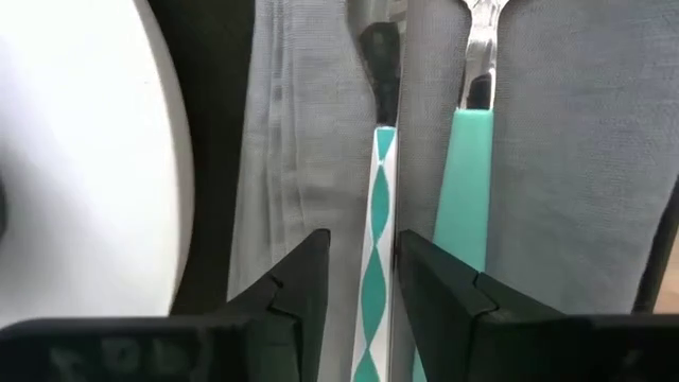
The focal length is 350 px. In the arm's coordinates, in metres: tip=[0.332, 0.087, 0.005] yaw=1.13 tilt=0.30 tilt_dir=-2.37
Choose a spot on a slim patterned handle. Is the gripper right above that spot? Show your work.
Slim patterned handle: pixel (373, 212)
Where the gripper would land: (371, 248)
Gap right in the picture ≈ 0.000 m
Gap up in the picture ≈ 0.012 m
Picture right, in the arm's axes = (cos(yaw), sin(yaw)) = (cos(1.13), sin(1.13)) = (0.427, 0.904)
Picture up, in the arm's axes = (-sin(yaw), cos(yaw)) = (-0.904, 0.427)
Move = gap right × picture right + gap up × picture up = 0.000 × (0.427, 0.904) + 0.012 × (-0.904, 0.427) = (-0.011, 0.005) m
Target = tip + move = (0.332, 0.087) + (-0.011, 0.005) = (0.321, 0.092) m
Length of the move = √((-0.011)² + 0.005²) = 0.012 m
Lined up (within 0.02 m)? 0.012 < 0.02, so yes
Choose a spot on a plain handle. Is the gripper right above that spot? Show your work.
Plain handle: pixel (470, 169)
Where the gripper would land: (371, 248)
Gap right in the picture ≈ 0.027 m
Gap up in the picture ≈ 0.027 m
Picture right, in the arm's axes = (cos(yaw), sin(yaw)) = (cos(1.13), sin(1.13)) = (0.427, 0.904)
Picture up, in the arm's axes = (-sin(yaw), cos(yaw)) = (-0.904, 0.427)
Move = gap right × picture right + gap up × picture up = 0.027 × (0.427, 0.904) + 0.027 × (-0.904, 0.427) = (-0.013, 0.036) m
Target = tip + move = (0.332, 0.087) + (-0.013, 0.036) = (0.319, 0.123) m
Length of the move = √((-0.013)² + 0.036²) = 0.038 m
Lined up (within 0.02 m)? 0.038 ≥ 0.02, so no
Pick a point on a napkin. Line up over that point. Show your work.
Napkin: pixel (286, 159)
Where the gripper would land: (371, 248)
Gap right in the picture ≈ -0.030 m
Gap up in the picture ≈ 0.027 m
Picture right, in the arm's axes = (cos(yaw), sin(yaw)) = (cos(1.13), sin(1.13)) = (0.427, 0.904)
Picture up, in the arm's axes = (-sin(yaw), cos(yaw)) = (-0.904, 0.427)
Move = gap right × picture right + gap up × picture up = -0.030 × (0.427, 0.904) + 0.027 × (-0.904, 0.427) = (-0.037, -0.016) m
Target = tip + move = (0.332, 0.087) + (-0.037, -0.016) = (0.295, 0.071) m
Length of the move = √((-0.037)² + (-0.016)²) = 0.040 m
Lined up before the move (within 0.02 m)? 0.040 ≥ 0.02, so no
